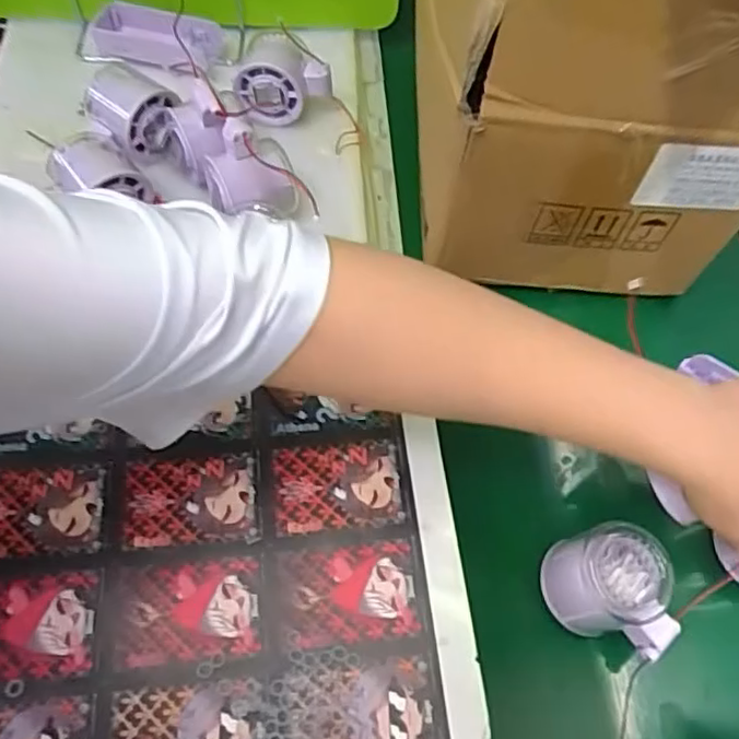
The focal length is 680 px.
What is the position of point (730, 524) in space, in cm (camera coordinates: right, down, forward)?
(18.9, 8.1, 35.8)

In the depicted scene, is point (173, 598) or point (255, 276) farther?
point (173, 598)

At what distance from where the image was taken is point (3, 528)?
40.2 cm

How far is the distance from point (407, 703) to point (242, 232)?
264mm

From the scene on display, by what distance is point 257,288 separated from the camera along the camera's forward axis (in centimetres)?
29.2

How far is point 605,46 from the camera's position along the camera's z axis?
37.6 centimetres

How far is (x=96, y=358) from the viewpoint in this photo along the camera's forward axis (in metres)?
0.269

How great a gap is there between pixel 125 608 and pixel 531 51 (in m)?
0.389

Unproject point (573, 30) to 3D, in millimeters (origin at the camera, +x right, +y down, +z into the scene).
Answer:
(110, -184, 370)

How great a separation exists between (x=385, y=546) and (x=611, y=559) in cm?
13.2

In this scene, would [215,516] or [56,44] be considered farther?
[56,44]

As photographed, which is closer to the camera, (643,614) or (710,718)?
(643,614)

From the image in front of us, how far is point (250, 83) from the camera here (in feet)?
1.824

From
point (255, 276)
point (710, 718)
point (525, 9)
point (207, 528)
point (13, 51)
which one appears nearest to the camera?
point (255, 276)

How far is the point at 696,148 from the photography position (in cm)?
42.2

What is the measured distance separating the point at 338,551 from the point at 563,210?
27.0cm

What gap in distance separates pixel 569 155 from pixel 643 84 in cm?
5.6

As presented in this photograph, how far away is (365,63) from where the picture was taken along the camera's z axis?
2.135ft

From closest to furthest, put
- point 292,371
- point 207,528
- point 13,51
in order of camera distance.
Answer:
1. point 292,371
2. point 207,528
3. point 13,51

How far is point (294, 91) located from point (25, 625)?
0.432 m

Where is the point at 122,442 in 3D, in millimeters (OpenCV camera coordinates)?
(-158, 47, 438)

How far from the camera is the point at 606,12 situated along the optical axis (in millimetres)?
360

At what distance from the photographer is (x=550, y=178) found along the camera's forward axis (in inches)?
17.34
